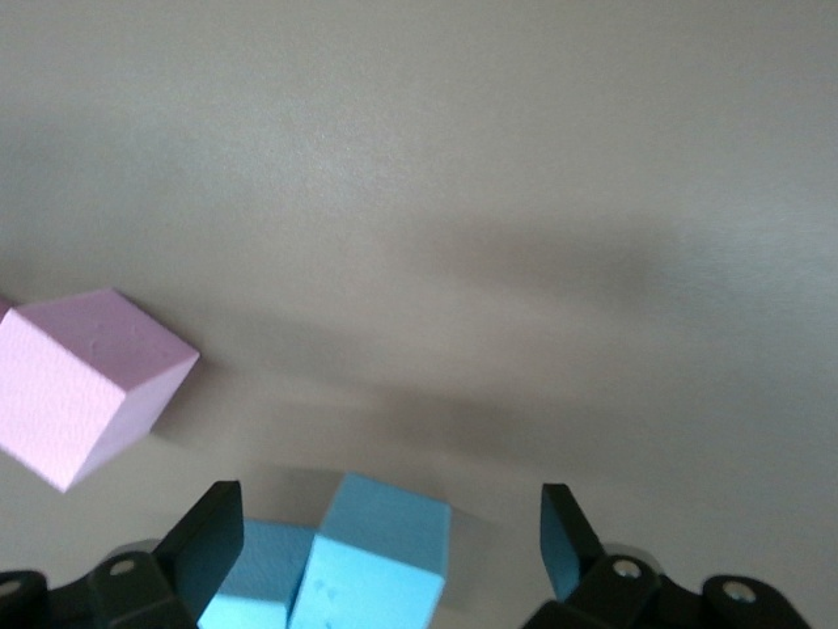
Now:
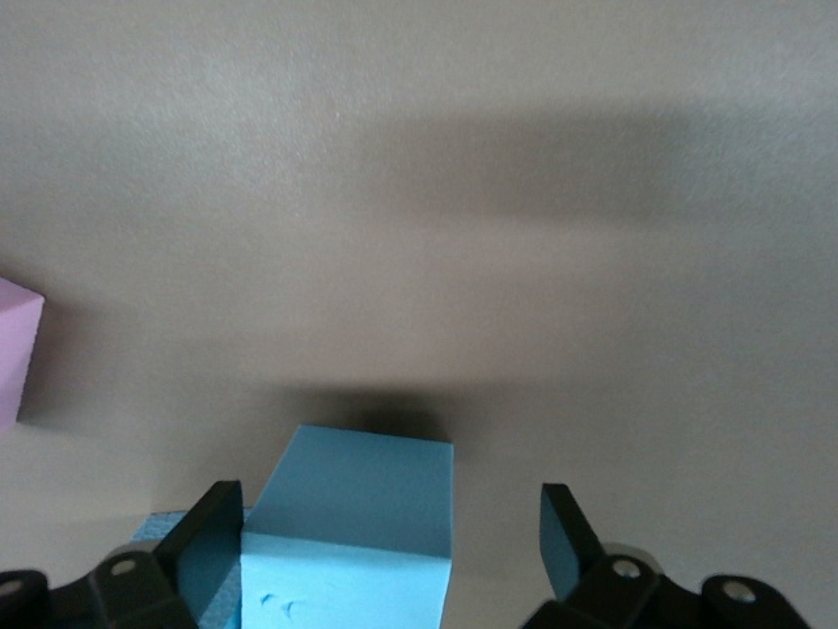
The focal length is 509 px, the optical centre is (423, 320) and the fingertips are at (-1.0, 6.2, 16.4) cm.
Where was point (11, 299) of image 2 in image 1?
[182, 355]
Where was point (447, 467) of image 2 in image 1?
[444, 518]
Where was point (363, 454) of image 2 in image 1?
[391, 497]
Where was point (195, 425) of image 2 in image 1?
[274, 458]
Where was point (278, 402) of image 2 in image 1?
[336, 450]
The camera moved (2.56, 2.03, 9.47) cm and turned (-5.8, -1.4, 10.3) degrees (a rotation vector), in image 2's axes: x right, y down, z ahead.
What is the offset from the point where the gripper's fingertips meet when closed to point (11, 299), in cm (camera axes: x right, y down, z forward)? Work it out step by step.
Same point in image 1: (182, 355)
Lens distortion: small
Corrected for the turn = (182, 355) rotated by (5.8, 1.4, -10.3) degrees = (204, 344)
Parallax in x = 204 − 11 = 193 px
Pixels from centre = 204 − 423 = -219 px
Depth = (focal length × move right − pixels from centre × move ahead) / parallax = (509 × 2.56 − (-219) × 9.47) / 193 = (1303.04 − (-2073.93)) / 193 = 3376.97 / 193 = 17.5 cm
Right of the camera = (x − centre x) × depth / focal length = (11 − 423) × 17.5 / 509 = -14.2 cm
Down from the camera = (y − centre y) × depth / focal length = (299 − 320) × 17.5 / 509 = -0.7 cm
From the fingertips = (right, down, depth) − fingertips = (-14.2, -0.7, 17.5) − (-1.0, 6.2, 16.4) = (-13.2, -6.9, 1.1) cm
If I closed now, would that point be between the fingertips? no
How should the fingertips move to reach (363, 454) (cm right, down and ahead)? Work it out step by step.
Same point in image 1: (391, 497)
Lens distortion: small
Corrected for the turn = (391, 497) rotated by (5.8, 1.4, -10.3) degrees = (431, 443)
Parallax in x = 431 − 363 = 68 px
Pixels from centre = 431 − 423 = 8 px
Depth = (focal length × move right − pixels from centre × move ahead) / parallax = (509 × 2.56 − 8 × 9.47) / 68 = (1303.04 − 75.76) / 68 = 1227.28 / 68 = 18.0 cm
Right of the camera = (x − centre x) × depth / focal length = (363 − 423) × 18.0 / 509 = -2.1 cm
Down from the camera = (y − centre y) × depth / focal length = (454 − 320) × 18.0 / 509 = 4.7 cm
From the fingertips = (right, down, depth) − fingertips = (-2.1, 4.7, 18.0) − (-1.0, 6.2, 16.4) = (-1.1, -1.5, 1.6) cm
If I closed now, would that point be between the fingertips? no
